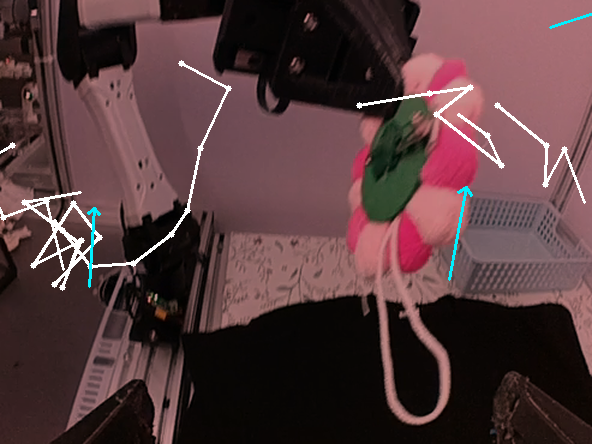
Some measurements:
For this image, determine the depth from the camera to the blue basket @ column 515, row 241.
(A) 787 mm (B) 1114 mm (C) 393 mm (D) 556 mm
A
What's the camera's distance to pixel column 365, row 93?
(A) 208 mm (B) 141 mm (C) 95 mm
B
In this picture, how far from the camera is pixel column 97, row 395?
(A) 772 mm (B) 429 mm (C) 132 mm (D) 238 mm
B
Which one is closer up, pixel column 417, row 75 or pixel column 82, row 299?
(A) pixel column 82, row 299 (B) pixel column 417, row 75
B
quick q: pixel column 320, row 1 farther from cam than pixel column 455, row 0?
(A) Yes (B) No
B
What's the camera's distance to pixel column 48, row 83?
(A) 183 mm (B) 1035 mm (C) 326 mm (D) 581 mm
D
